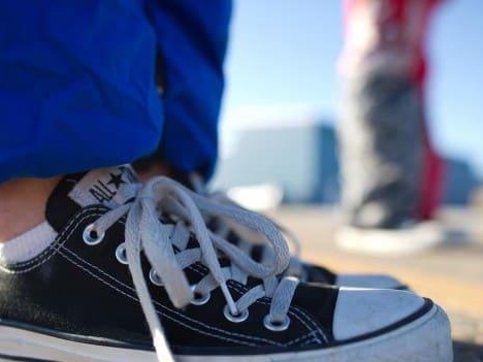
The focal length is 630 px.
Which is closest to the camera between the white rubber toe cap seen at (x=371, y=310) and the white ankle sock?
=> The closer one is the white rubber toe cap.
